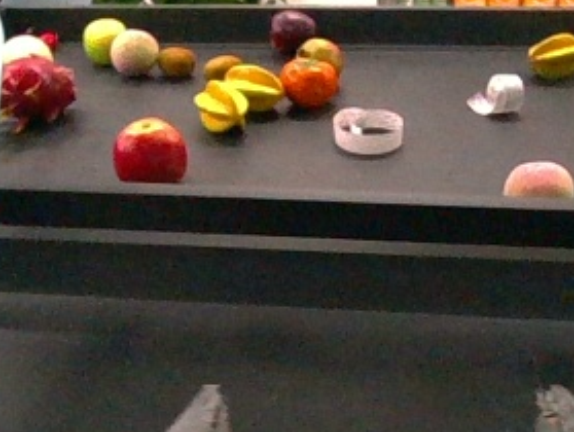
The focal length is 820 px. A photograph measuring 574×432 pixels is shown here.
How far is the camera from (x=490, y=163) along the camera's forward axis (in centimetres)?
107.5

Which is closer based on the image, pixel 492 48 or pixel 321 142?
pixel 321 142

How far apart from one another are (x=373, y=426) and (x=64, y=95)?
2.555 ft

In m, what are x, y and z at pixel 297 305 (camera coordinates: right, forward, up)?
(0.010, 0.825, -0.090)

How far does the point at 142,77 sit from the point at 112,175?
361 mm

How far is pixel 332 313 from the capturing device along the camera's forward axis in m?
0.814

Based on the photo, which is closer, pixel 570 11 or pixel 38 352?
pixel 38 352

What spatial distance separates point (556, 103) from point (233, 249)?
25.80 inches

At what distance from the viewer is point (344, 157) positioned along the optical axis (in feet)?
3.633

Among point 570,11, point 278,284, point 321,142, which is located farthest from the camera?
point 570,11

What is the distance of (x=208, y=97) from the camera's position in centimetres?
122.4

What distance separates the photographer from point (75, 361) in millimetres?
766

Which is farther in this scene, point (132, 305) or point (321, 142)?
point (321, 142)

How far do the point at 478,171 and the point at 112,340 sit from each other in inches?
20.72

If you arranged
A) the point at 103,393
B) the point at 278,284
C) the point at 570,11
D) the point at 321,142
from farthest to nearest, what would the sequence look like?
the point at 570,11, the point at 321,142, the point at 278,284, the point at 103,393

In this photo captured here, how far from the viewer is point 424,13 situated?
58.04 inches

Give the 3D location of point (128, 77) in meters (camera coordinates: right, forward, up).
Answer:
(-0.268, 1.394, 0.235)

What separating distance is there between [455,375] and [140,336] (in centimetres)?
29.9

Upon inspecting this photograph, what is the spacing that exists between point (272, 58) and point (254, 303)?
2.376 ft

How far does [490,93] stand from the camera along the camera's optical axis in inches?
47.53

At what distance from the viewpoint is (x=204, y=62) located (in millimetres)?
1451

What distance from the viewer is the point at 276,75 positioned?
4.514 feet

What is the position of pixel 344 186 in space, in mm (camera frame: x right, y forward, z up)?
(73, 1041, 38)
